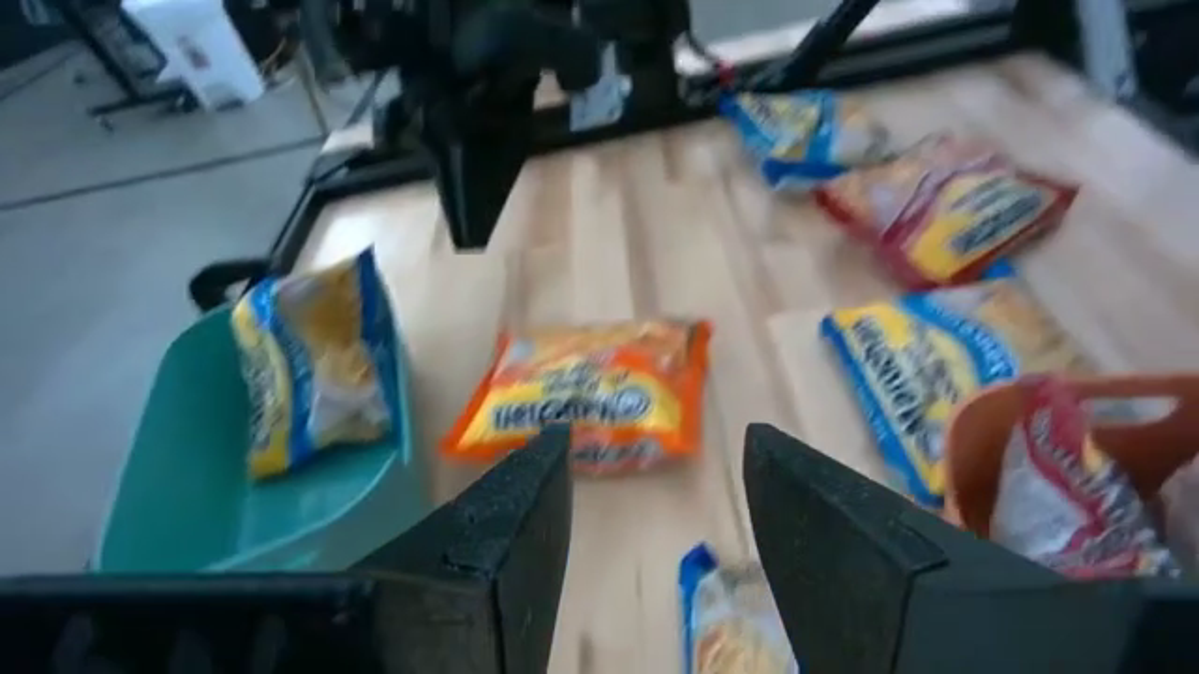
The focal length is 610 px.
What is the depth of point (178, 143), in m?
3.307
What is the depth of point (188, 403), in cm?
37.3
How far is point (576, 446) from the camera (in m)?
0.330
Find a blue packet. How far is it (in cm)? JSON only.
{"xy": [814, 137], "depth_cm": 47.8}
